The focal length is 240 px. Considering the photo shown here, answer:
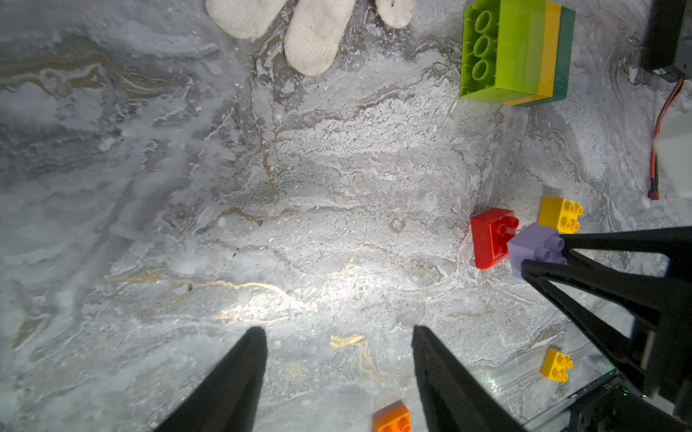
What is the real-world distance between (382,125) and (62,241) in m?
0.188

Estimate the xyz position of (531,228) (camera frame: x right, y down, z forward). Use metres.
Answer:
(0.168, 0.019, 0.213)

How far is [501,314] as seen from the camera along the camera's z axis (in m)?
0.253

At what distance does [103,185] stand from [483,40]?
257 mm

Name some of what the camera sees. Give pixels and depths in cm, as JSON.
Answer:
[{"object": "desk", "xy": [262, 188], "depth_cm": 14.9}, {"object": "lime-yellow-green block", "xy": [519, 49], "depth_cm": 17.8}]

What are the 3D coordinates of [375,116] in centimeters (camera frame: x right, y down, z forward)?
(2.5, -5.9, 17.2)

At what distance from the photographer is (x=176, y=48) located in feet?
0.410

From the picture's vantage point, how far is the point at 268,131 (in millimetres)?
147

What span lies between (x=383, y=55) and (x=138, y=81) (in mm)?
145

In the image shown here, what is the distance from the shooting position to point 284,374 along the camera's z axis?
0.553ft

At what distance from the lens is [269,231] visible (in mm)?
153

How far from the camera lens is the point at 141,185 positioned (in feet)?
0.414

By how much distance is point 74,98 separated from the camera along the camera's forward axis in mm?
113

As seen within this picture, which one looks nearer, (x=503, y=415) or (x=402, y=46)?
(x=503, y=415)

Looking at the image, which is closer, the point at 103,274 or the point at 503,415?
the point at 503,415

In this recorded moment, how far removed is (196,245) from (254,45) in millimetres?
112

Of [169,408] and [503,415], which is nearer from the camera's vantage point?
[503,415]

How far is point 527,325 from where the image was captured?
0.273 meters
